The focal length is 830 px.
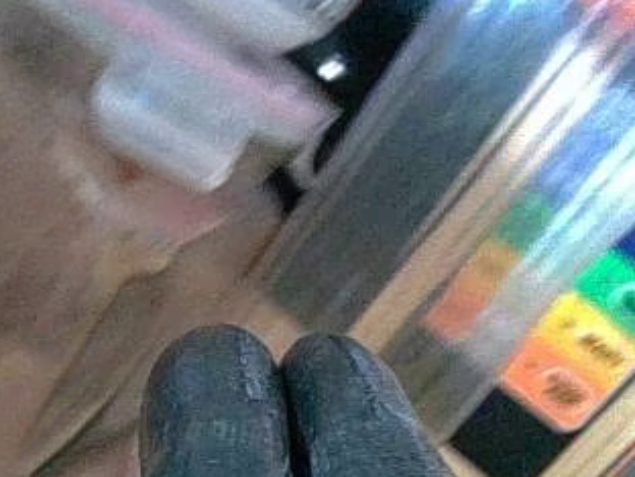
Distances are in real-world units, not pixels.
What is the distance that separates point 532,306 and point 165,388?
0.775 ft

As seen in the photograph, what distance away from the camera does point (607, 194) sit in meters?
0.286

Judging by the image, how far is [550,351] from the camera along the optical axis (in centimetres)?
29.8

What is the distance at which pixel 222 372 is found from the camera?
79 mm

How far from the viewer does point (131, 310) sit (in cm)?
21.6

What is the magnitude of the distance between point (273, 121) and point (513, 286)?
0.121 metres

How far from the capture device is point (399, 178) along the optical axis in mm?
254

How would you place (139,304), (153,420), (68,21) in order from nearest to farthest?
(153,420), (68,21), (139,304)

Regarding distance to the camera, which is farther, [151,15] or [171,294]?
[171,294]

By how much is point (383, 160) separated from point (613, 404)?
0.125 meters

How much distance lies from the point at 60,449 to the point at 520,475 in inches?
6.61

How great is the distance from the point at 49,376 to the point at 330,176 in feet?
0.333

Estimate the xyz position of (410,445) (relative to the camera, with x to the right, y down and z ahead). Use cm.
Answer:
(0.8, 1.8, 7.1)

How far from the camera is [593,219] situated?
0.950 ft

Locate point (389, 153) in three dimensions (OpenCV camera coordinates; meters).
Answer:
(0.020, -0.024, 0.247)

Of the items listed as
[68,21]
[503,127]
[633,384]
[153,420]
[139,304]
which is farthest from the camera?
[633,384]

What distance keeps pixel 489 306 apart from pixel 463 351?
1.9 centimetres

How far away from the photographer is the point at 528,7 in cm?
22.9

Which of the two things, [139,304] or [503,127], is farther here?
[503,127]

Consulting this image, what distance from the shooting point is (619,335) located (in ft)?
0.957

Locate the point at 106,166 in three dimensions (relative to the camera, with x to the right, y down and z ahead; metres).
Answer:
(-0.051, -0.017, 0.198)

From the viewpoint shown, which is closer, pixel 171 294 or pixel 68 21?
pixel 68 21

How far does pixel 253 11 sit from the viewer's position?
20.7cm
